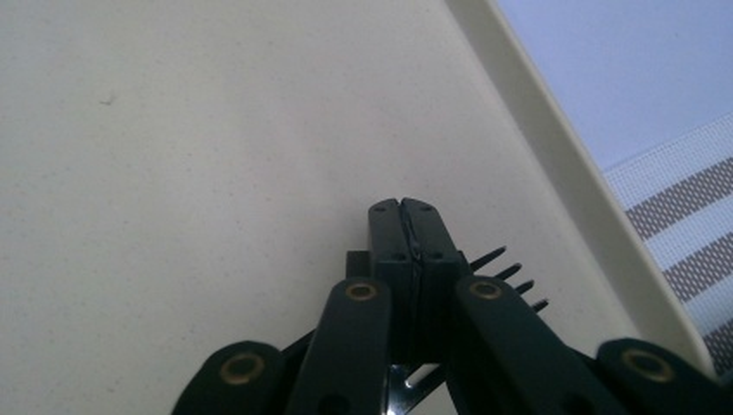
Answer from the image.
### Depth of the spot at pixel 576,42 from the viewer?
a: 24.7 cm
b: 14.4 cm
b

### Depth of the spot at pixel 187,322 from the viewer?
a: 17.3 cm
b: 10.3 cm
b

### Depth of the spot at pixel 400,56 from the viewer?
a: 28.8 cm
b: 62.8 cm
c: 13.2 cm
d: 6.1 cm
c

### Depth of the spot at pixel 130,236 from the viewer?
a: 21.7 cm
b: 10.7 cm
b

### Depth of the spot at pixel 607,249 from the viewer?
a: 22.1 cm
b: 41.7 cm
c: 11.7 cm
c

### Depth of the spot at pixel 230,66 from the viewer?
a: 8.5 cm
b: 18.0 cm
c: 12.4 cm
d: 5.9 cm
c

